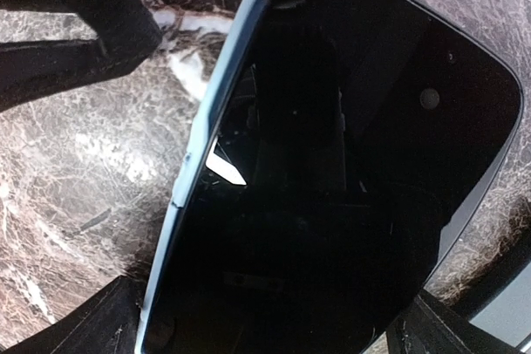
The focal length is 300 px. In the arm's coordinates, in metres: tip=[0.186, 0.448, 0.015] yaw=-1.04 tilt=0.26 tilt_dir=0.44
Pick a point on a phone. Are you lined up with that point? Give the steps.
Phone: at (354, 125)
Going straight down, the gripper lands at: (261, 297)
Offset right in the image ≈ 0.024 m
Offset up in the image ≈ 0.060 m
Image right, in the arm's axes = (cos(yaw), sin(yaw)) = (cos(-1.04), sin(-1.04)) = (0.506, -0.862)
Image up, in the arm's axes = (-sin(yaw), cos(yaw)) = (0.862, 0.506)
Move = offset right × image right + offset up × image up = 0.024 × (0.506, -0.862) + 0.060 × (0.862, 0.506) = (0.064, 0.010) m
Target = tip + move = (0.186, 0.448) + (0.064, 0.010) = (0.250, 0.458) m
Distance to move = √(0.064² + 0.010²) = 0.065 m
Lined up (within 0.02 m)? 0.065 ≥ 0.02, so no
